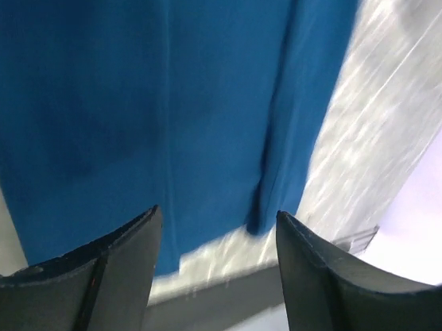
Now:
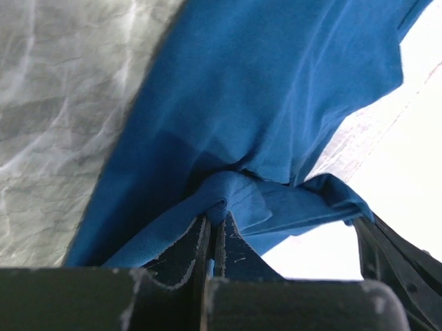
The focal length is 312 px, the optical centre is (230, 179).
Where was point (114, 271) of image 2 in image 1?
on the gripper
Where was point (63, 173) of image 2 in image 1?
out of view
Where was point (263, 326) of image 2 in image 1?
on the gripper
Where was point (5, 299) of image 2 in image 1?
on the gripper
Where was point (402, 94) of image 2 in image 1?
out of view
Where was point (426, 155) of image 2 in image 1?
out of view
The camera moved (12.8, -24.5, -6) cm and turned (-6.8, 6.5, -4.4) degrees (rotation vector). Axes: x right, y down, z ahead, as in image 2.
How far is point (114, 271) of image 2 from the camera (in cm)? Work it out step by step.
In image 1: it moves with the camera, so can't triangulate
Estimated depth ≈ 3.4 cm
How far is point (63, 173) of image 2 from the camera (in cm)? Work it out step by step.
In image 1: out of view, so can't triangulate
Estimated depth ≈ 13.6 cm
